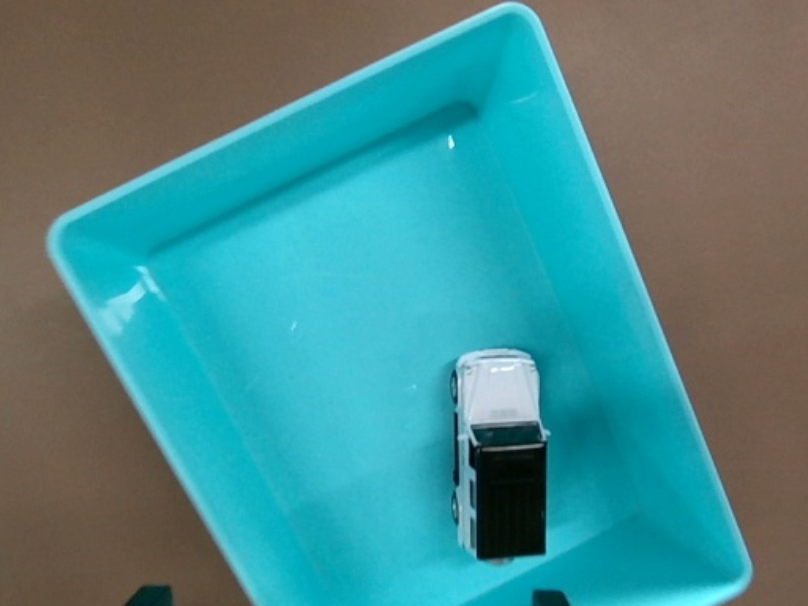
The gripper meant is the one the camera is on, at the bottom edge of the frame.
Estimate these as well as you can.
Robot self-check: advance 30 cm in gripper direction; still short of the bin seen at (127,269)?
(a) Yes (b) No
b
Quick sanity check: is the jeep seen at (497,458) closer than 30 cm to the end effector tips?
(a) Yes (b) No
a
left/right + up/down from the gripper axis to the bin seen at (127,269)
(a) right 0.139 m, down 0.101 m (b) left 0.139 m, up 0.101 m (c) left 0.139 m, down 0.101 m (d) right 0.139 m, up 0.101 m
b
